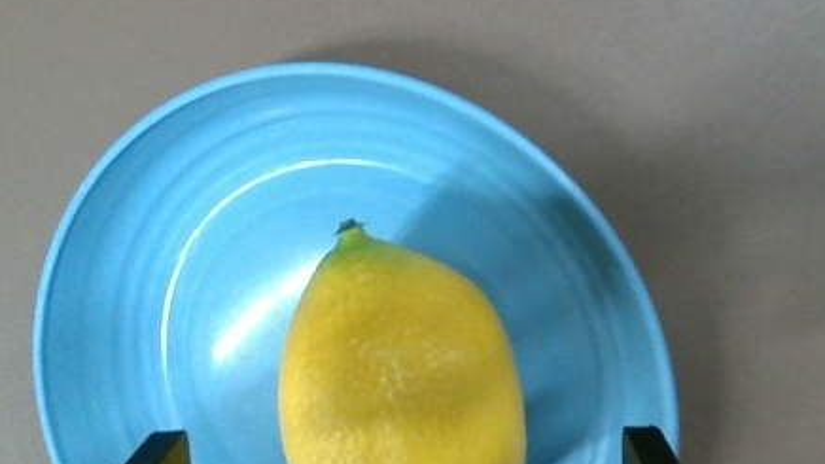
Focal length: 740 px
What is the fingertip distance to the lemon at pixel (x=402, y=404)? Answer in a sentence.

The fingertips are 0.8 centimetres from the lemon at pixel (x=402, y=404).

